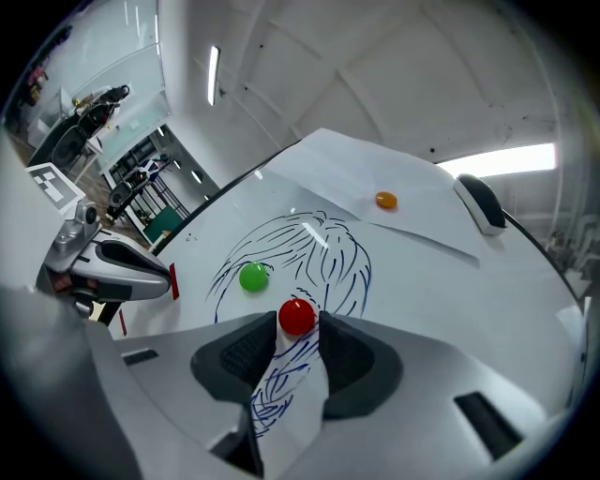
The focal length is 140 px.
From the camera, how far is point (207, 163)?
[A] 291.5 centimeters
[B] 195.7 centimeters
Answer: [A] 291.5 centimeters
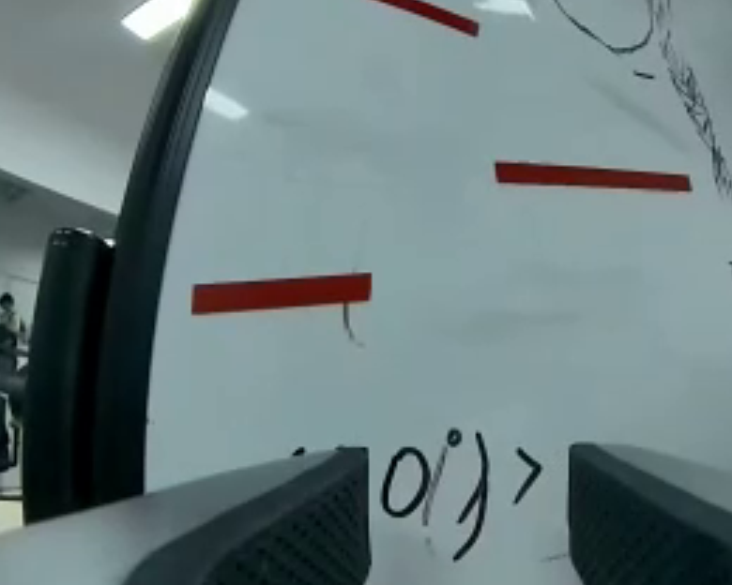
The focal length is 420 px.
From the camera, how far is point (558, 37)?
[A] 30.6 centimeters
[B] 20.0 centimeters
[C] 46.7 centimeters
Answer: [B] 20.0 centimeters
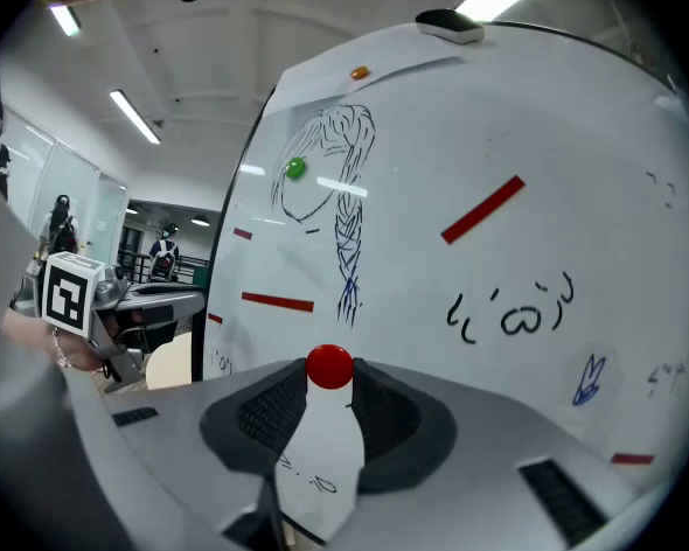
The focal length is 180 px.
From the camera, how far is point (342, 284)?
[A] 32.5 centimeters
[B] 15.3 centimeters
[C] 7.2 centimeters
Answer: [B] 15.3 centimeters
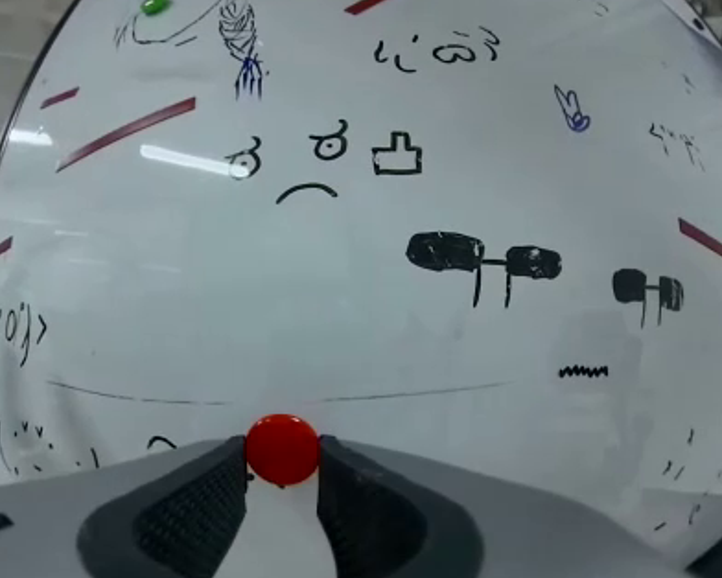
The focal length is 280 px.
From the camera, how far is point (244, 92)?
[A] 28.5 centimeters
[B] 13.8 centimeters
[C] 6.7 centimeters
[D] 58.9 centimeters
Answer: [B] 13.8 centimeters
